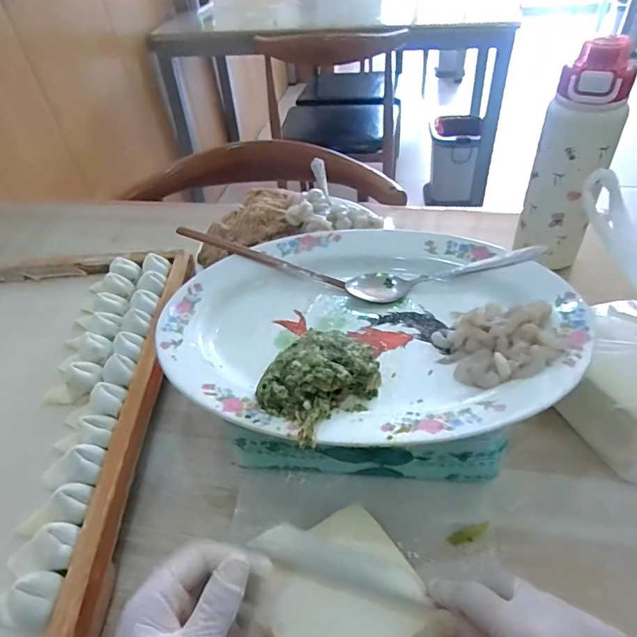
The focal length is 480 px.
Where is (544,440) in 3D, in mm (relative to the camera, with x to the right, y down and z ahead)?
(203, 110, 427)

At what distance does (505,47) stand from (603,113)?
1.25m

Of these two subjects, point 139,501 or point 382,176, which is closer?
point 139,501

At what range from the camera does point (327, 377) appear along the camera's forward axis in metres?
0.34

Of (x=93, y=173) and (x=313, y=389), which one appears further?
(x=93, y=173)

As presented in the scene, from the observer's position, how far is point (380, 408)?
0.35m

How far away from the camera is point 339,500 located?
404mm

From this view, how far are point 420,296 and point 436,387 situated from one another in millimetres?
108

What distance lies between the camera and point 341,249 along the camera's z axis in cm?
48.3

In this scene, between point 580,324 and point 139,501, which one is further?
point 139,501

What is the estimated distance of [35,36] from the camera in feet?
3.89

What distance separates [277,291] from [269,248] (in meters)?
0.06

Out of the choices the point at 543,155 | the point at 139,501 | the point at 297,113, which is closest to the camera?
the point at 139,501

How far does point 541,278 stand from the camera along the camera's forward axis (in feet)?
1.36

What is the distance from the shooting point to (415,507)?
382 millimetres

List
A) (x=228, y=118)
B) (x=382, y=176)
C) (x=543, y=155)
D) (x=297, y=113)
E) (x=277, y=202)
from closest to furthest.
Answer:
1. (x=543, y=155)
2. (x=277, y=202)
3. (x=382, y=176)
4. (x=297, y=113)
5. (x=228, y=118)

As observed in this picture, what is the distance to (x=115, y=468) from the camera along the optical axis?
392mm

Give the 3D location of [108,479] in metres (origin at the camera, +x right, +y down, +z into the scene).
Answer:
(-0.170, 0.130, 0.386)

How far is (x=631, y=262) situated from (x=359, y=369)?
260mm

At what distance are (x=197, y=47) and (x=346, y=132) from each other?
0.67 meters

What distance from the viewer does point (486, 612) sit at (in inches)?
10.51

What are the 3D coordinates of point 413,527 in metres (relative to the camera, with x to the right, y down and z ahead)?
(0.075, 0.164, 0.374)

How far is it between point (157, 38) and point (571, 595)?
1.94m
